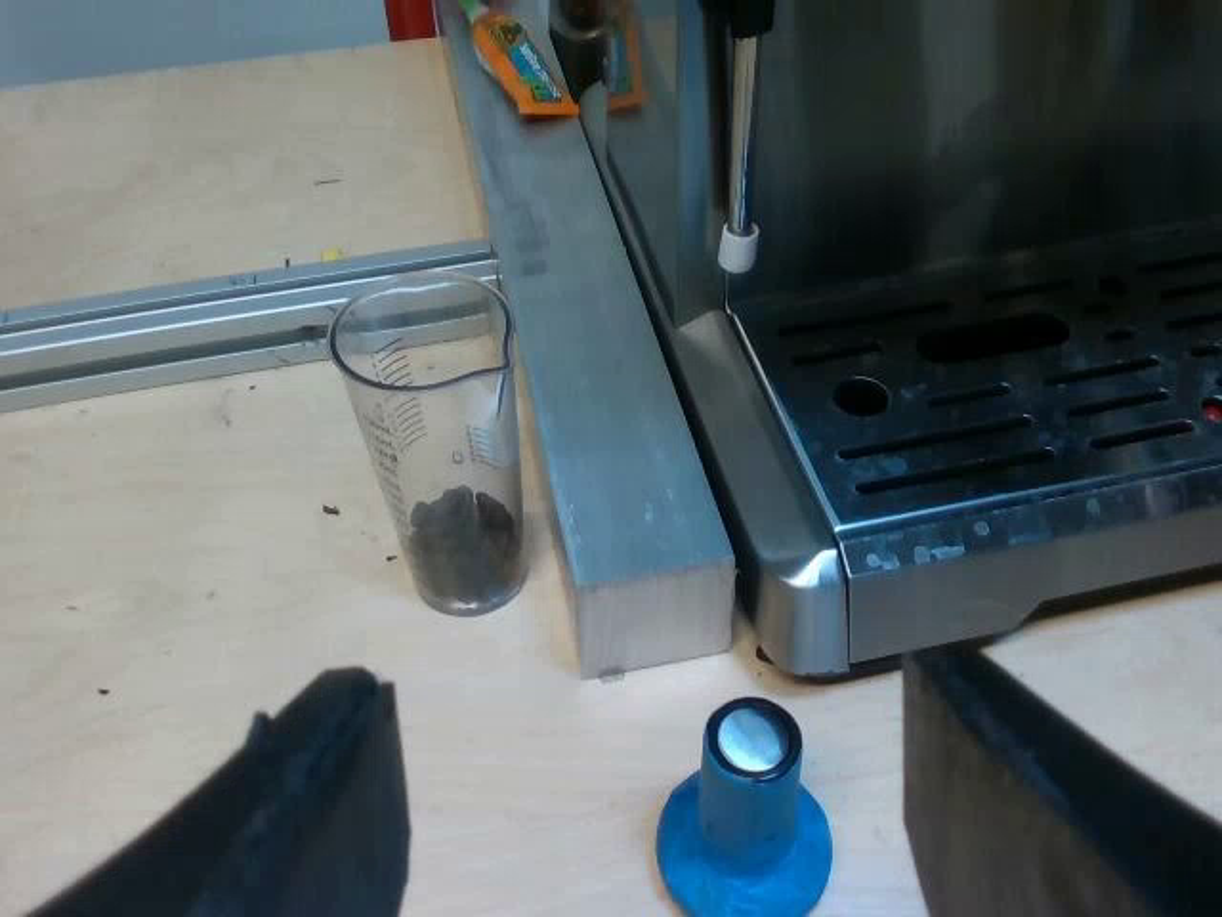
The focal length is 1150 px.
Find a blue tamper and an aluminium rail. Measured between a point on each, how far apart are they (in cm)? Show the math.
Blue tamper: pixel (747, 820), depth ≈ 29.5 cm
Aluminium rail: pixel (170, 325), depth ≈ 46.5 cm
Difference across the image ≈ 25.9 cm
Depth difference = 46.5 − 29.5 = 17.0 cm
Distance = √(difference across the image² + depth difference²) = √(25.9² + 17.0²) = 31.0 cm
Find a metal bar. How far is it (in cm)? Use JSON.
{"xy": [592, 419], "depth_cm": 39.3}
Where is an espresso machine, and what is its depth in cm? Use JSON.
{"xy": [957, 289], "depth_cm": 42.6}
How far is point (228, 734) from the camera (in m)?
0.372
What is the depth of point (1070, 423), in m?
0.379
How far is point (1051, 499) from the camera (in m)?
0.358
